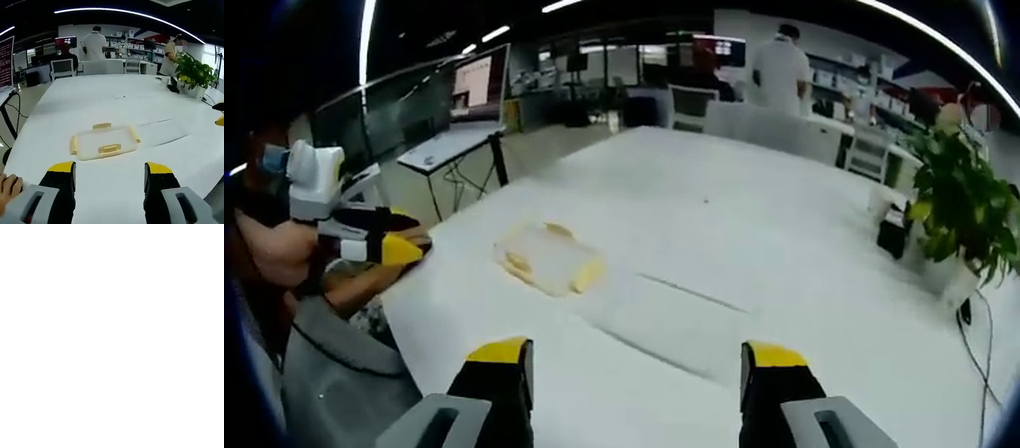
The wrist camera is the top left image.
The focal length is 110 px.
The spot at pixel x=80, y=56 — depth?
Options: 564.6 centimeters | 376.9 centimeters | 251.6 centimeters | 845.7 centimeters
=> 251.6 centimeters
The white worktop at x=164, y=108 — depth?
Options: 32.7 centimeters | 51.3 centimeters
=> 51.3 centimeters
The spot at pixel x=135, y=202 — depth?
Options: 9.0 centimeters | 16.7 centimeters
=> 16.7 centimeters
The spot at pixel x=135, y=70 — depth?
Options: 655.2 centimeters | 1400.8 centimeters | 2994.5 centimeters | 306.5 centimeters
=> 306.5 centimeters
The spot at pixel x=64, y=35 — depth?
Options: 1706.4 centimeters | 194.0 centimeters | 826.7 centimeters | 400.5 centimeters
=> 400.5 centimeters
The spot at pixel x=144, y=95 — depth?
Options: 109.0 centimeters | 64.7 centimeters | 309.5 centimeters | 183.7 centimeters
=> 64.7 centimeters
